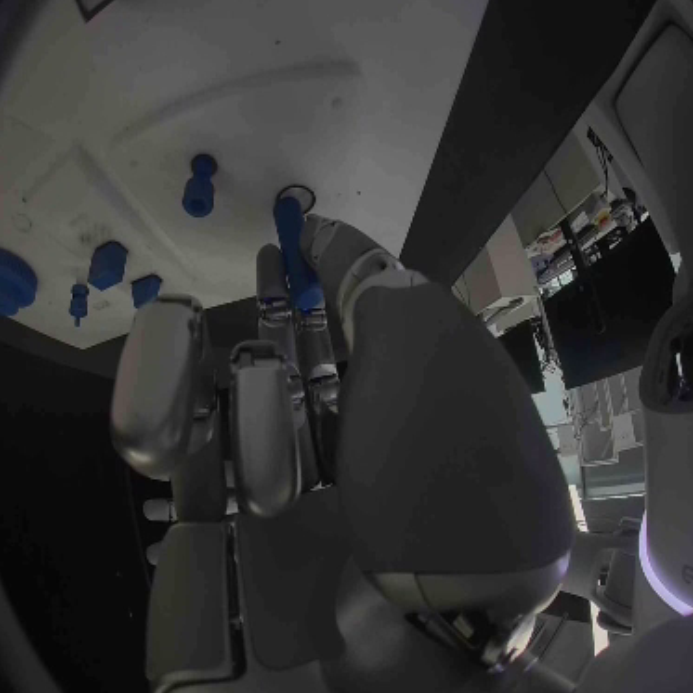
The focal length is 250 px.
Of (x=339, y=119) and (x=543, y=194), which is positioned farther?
(x=543, y=194)

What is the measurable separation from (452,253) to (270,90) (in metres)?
0.22

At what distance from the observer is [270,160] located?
4.06 inches

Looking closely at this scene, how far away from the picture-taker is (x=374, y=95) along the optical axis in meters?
0.09

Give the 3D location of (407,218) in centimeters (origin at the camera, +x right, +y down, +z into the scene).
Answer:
(4.6, -7.9, 17.7)

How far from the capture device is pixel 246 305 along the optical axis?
0.24 metres

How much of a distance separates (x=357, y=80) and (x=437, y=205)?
11.0cm

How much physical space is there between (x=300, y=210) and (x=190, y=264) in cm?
9.1

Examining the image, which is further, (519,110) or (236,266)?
(236,266)

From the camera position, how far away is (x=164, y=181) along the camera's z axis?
0.09 metres

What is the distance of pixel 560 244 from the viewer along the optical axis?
0.85 meters

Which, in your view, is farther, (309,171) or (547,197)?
(547,197)

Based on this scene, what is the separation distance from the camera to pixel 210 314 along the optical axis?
23.7 centimetres

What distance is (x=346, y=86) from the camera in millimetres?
81

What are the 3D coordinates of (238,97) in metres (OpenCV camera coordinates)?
(-0.042, -0.075, 0.072)

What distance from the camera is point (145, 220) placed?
10.6 cm

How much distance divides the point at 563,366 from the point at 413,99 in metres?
1.22
